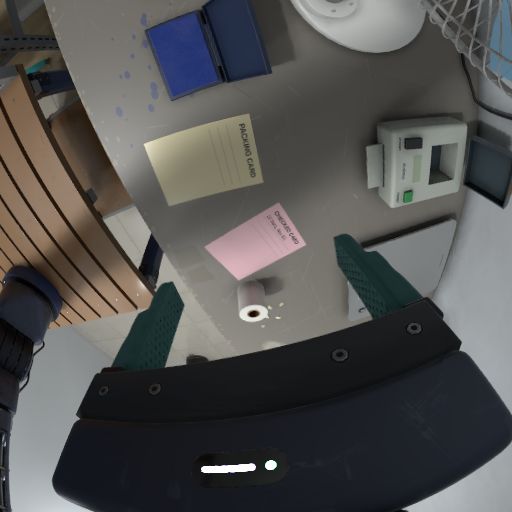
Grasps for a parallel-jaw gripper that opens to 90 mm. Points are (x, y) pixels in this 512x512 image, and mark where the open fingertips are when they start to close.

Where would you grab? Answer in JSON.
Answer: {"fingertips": [[233, 303], [271, 298]]}

